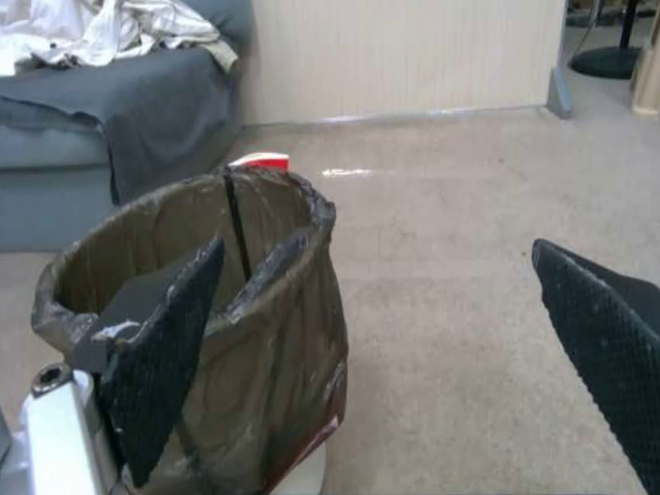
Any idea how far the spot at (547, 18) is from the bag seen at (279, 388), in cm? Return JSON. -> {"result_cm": 144.1}
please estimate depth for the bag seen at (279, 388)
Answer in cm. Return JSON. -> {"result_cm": 31.1}
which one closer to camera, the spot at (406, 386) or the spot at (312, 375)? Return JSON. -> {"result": "spot at (312, 375)"}
